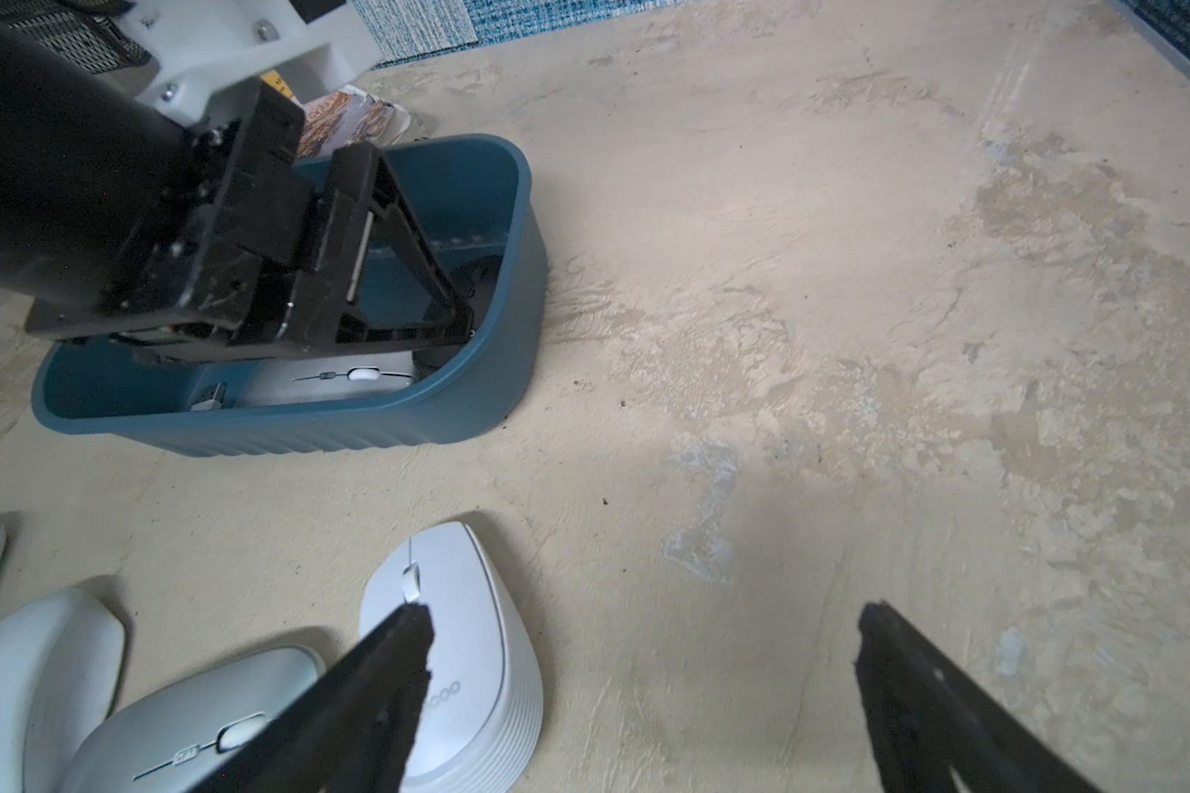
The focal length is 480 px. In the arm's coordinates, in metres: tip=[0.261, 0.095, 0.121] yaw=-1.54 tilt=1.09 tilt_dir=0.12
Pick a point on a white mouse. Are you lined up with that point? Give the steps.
White mouse: pixel (484, 702)
Going straight down, the gripper lands at: (695, 681)
Gap right in the image ≈ -0.071 m
Gap up in the image ≈ -0.008 m
Image right, in the arm's axes = (cos(yaw), sin(yaw)) = (cos(-1.54), sin(-1.54)) = (0.031, -1.000)
Image up, in the arm's axes = (-sin(yaw), cos(yaw)) = (1.000, 0.031)
Move = gap right * image right + gap up * image up = -0.071 * (0.031, -1.000) + (-0.008) * (1.000, 0.031) = (-0.010, 0.071) m
Target = tip + move = (0.261, 0.095) + (-0.010, 0.071) = (0.251, 0.166) m
Distance to move = sqrt((-0.010)^2 + 0.071^2) = 0.072 m
Lined up (within 0.02 m)? 0.072 >= 0.02, so no
